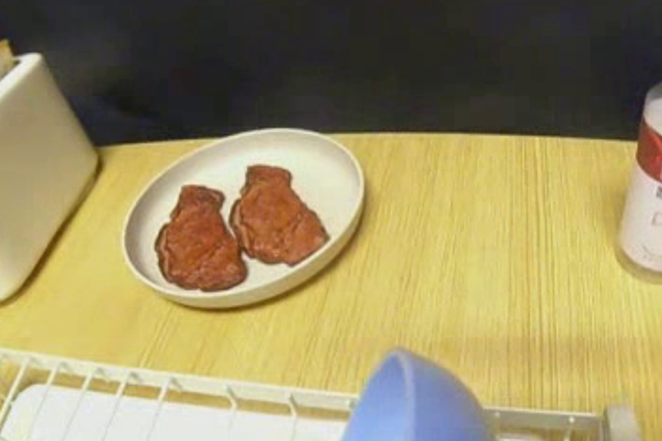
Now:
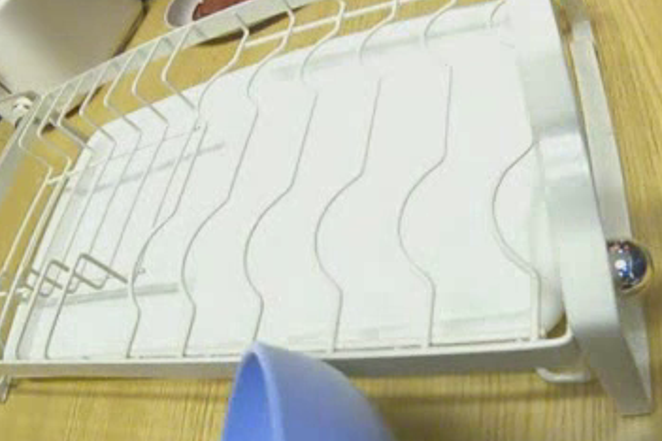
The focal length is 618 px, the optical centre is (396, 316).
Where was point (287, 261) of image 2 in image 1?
out of view
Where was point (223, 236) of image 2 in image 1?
out of view
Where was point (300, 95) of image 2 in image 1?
out of view
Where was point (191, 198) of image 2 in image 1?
out of view
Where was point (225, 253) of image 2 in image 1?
out of view
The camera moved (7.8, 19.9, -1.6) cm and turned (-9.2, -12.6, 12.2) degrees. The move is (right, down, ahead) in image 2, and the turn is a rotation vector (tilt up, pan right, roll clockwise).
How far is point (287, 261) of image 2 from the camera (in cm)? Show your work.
Same point in image 1: out of view, so can't triangulate
Depth by eye ≈ 29.5 cm
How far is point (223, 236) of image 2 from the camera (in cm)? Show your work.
Same point in image 1: out of view, so can't triangulate
Depth by eye ≈ 32.2 cm
